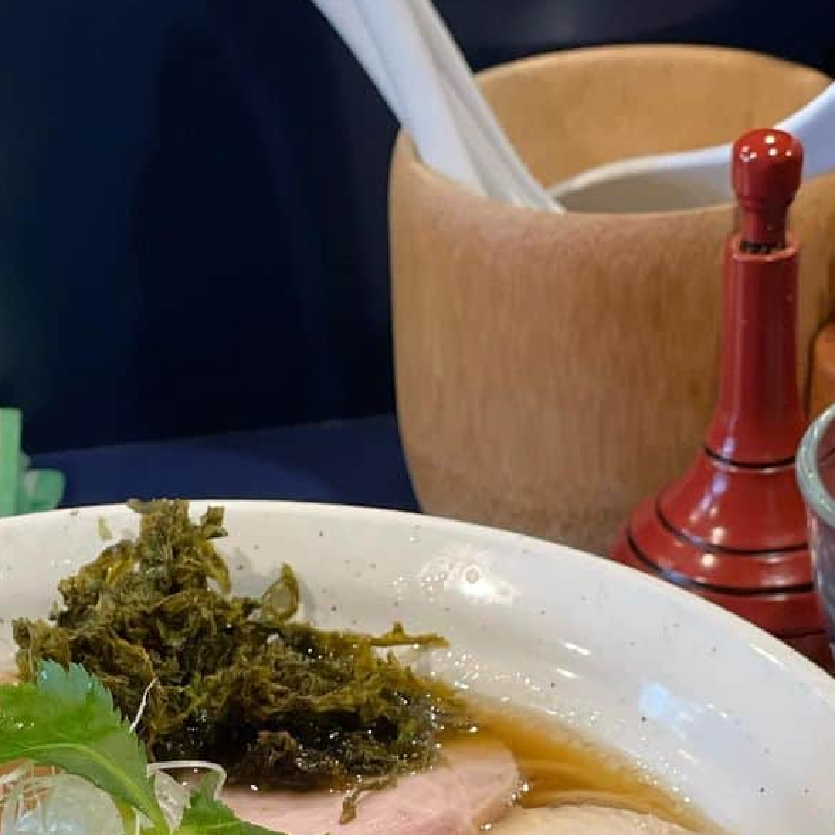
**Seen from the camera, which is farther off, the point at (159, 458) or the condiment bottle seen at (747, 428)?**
The point at (159, 458) is the farther one.

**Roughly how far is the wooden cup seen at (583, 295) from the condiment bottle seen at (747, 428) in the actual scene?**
Best guess: 4.3 centimetres.

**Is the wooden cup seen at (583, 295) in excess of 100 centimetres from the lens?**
Nope.

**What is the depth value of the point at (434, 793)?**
About 47.2 centimetres from the camera.

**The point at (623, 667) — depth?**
I'd say 47.6 centimetres.

